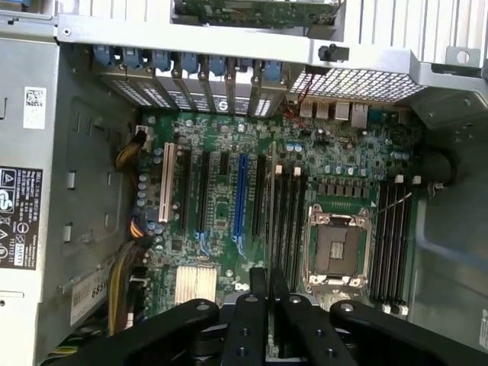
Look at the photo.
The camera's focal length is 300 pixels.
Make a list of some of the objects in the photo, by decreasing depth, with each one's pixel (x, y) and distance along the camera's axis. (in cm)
- green circuit board: [342, 166], 34.4 cm
- green computer motherboard: [220, 197], 34.1 cm
- yellow black cable bundle: [136, 232], 30.1 cm
- yellow black cable bundle: [94, 327], 28.1 cm
- yellow black cable bundle: [133, 149], 26.8 cm
- yellow black cable bundle: [126, 260], 25.5 cm
- metal computer case: [46, 65], 18.6 cm

